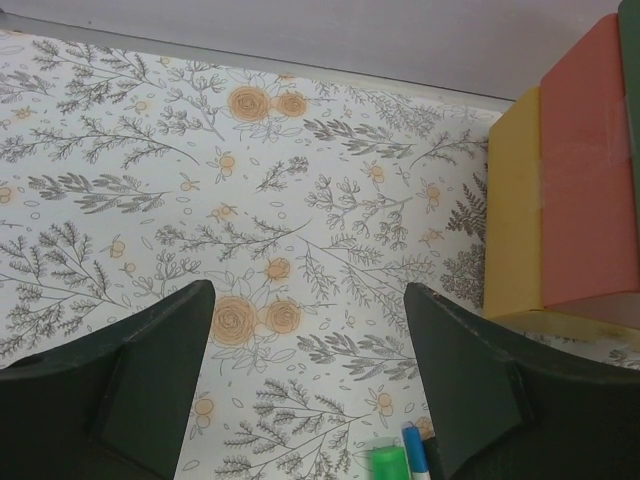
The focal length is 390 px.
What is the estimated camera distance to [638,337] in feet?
1.056

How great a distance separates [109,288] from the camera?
30.1 cm

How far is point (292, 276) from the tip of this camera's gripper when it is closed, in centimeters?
18.0

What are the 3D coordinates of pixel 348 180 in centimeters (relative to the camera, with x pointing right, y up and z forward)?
(3.4, 5.9, 36.4)

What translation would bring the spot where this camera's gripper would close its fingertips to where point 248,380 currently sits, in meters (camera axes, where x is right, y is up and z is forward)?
(-0.047, -0.086, 0.149)

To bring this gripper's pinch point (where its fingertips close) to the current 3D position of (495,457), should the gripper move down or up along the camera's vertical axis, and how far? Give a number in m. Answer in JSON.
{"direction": "down", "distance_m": 0.026}

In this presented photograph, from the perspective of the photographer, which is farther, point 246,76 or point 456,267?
point 246,76

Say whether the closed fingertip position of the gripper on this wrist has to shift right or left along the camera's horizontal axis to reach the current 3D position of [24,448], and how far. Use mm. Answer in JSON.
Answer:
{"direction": "left", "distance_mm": 41}

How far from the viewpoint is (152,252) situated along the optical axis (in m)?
0.315

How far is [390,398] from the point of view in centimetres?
31.2

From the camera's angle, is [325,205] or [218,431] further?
[325,205]

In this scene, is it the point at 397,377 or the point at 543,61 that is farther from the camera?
the point at 543,61

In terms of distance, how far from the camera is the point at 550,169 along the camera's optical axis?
11.49 inches

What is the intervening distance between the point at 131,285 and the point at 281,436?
16.3cm

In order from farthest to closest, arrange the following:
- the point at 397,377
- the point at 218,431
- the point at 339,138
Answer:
the point at 339,138 → the point at 397,377 → the point at 218,431

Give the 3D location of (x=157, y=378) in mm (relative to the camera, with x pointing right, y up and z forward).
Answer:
(-39, -34, 98)

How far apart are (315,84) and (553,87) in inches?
8.21

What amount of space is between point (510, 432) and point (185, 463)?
0.876 feet

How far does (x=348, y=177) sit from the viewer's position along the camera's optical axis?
14.37 inches

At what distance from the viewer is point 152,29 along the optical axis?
384 mm

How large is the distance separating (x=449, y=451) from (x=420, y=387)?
0.748 feet

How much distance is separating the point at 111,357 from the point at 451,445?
0.286ft

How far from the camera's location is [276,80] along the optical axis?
0.384 meters

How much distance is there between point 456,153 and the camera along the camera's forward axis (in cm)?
39.4

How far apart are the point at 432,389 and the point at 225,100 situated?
1.078ft

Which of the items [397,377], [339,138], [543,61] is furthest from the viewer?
[543,61]

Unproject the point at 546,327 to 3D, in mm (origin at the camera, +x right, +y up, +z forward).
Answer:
(194, -69, 322)
